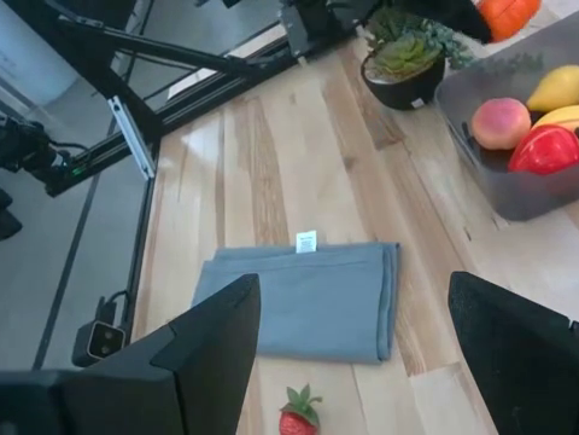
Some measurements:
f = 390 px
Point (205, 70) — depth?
around 825 mm
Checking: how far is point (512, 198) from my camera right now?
around 315 mm
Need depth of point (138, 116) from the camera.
around 729 mm
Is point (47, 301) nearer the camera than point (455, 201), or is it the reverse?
point (455, 201)
